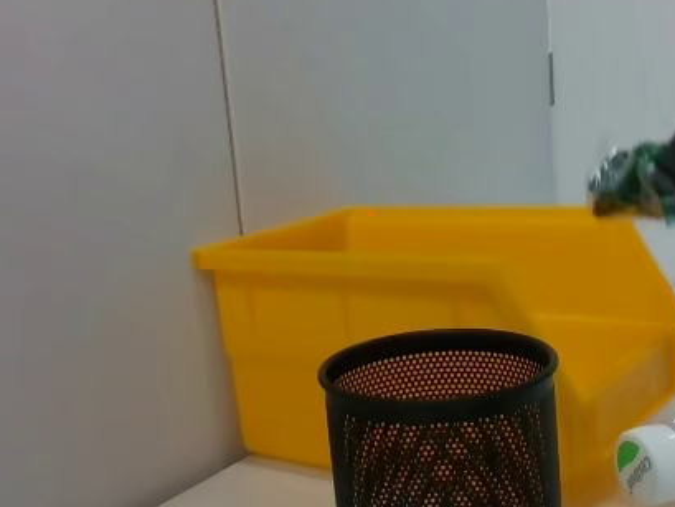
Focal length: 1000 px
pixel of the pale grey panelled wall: x=368, y=48
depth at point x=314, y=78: 606mm
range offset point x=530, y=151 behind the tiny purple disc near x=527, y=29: tiny purple disc not found
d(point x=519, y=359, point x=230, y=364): 223mm
